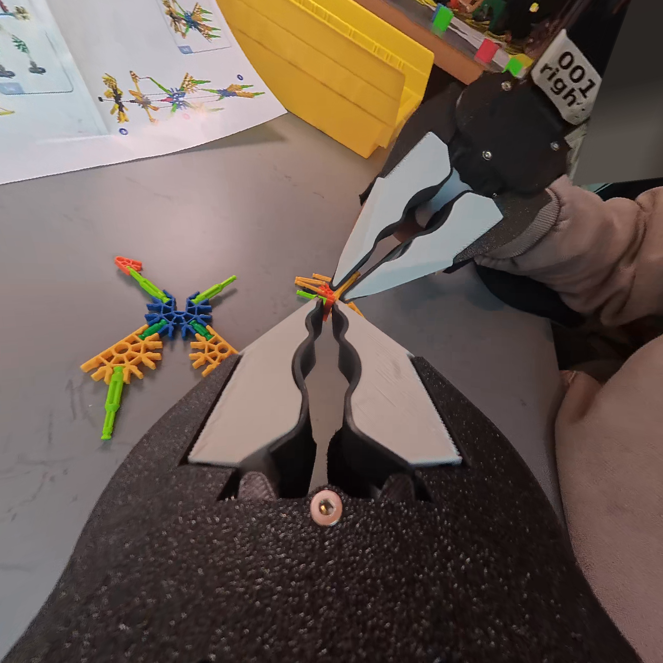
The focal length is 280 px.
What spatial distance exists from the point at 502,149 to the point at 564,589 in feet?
0.626

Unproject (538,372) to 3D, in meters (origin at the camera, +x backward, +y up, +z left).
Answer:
(-0.282, -0.042, -0.211)

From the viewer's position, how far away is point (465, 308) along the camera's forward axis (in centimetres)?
29.6

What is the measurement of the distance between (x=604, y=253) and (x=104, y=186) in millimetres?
470

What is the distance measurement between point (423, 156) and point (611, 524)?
0.258 m

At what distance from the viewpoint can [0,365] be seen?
0.138 meters

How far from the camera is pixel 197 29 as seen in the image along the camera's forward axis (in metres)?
0.289

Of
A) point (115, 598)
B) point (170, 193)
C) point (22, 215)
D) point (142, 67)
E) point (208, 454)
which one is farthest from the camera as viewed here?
point (142, 67)

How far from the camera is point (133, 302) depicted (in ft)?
0.582

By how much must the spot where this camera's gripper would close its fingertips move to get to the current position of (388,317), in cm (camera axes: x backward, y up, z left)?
(-9.8, -0.2, -5.1)

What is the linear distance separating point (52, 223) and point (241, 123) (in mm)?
217

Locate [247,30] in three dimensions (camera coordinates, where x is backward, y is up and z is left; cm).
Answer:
(-33.5, 36.2, 10.2)

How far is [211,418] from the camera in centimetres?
7.4

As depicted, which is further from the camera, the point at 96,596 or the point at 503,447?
the point at 503,447

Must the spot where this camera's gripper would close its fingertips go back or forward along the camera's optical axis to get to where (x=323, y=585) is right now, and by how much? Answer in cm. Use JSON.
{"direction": "back", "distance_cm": 11.0}

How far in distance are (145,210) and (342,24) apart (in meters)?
0.482

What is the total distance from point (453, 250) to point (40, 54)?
323 millimetres

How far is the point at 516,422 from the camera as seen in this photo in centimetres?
23.6

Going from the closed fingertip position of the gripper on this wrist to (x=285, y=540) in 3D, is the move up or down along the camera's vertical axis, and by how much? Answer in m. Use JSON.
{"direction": "down", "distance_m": 0.050}

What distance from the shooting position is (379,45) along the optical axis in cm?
44.5

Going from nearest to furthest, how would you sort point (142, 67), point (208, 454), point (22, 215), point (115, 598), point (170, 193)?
1. point (115, 598)
2. point (208, 454)
3. point (22, 215)
4. point (170, 193)
5. point (142, 67)

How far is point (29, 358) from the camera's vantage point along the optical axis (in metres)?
0.143

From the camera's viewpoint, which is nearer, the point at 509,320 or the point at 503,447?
the point at 503,447

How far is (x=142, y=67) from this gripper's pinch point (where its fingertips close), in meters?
0.307

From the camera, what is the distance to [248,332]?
194 millimetres

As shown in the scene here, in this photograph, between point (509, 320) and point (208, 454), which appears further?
point (509, 320)

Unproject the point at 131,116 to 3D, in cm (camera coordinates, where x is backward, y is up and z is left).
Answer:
(-25.4, 19.6, 18.3)
